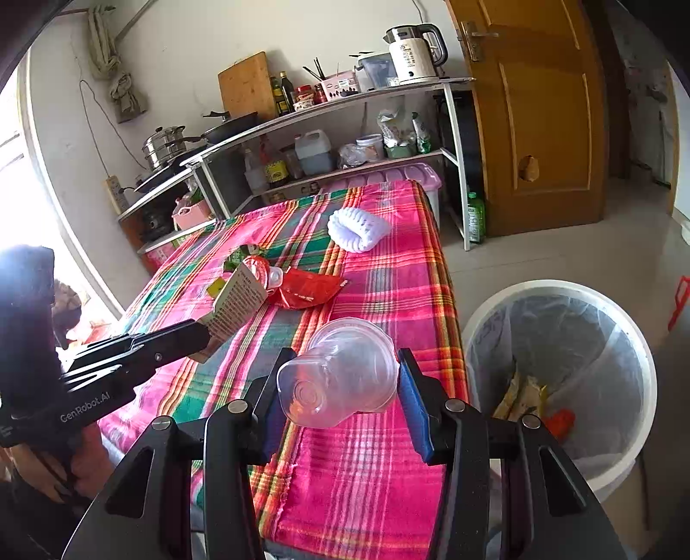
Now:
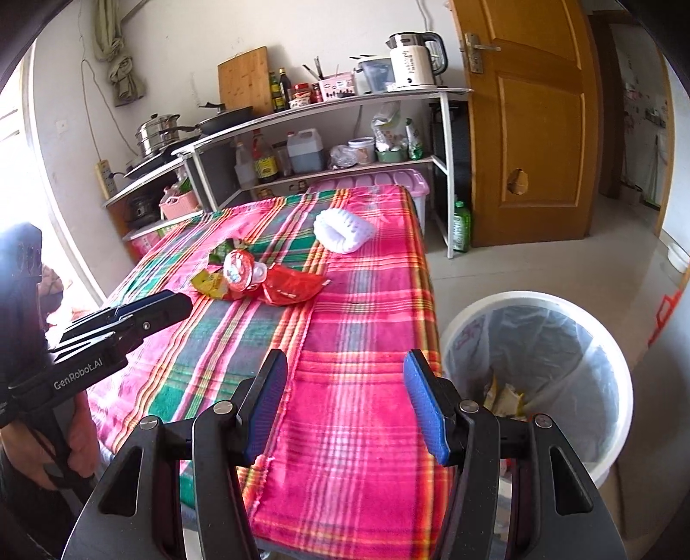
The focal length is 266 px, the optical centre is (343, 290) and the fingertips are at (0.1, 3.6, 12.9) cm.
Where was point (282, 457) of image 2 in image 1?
[305, 463]
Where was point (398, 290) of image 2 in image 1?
[417, 286]
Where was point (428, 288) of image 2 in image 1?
[447, 283]
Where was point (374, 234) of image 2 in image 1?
[390, 231]
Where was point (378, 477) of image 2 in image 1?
[404, 480]
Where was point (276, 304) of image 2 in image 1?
[294, 308]
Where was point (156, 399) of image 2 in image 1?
[177, 410]
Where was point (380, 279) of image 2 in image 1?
[398, 276]
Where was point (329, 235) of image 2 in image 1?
[344, 235]
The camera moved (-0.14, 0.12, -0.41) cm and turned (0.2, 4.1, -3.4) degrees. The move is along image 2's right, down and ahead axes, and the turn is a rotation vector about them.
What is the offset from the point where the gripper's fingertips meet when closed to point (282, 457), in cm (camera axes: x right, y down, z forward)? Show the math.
Match in image 1: (305, 463)
Lens distortion: too large to triangulate
Depth ~ 14.7 cm
Right of the camera ~ -4.0 cm
Down from the camera ~ 11.0 cm
Offset = (right, down, depth) - fingertips = (-4.0, 11.0, 14.7) - (0.1, 3.6, 12.9) = (-4.1, 7.4, 1.8) cm
Between the fingers? no
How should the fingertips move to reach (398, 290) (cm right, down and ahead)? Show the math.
Match in image 1: (417, 286)
Lens distortion: small
Corrected for the turn = (417, 286) rotated by (-0.2, -4.1, 3.4) degrees = (397, 291)
Parallax in x = 397 - 398 = -1 px, too small to triangulate
Depth ~ 25.9 cm
Right of the camera = (x - centre x) * depth / focal length = (398 - 343) * 25.9 / 266 = 5.4 cm
Down from the camera = (y - centre y) * depth / focal length = (290 - 290) * 25.9 / 266 = 0.0 cm
Offset = (right, down, depth) - fingertips = (5.4, 0.0, 25.9) - (0.1, 3.6, 12.9) = (5.3, -3.6, 13.0) cm
Between the fingers? no
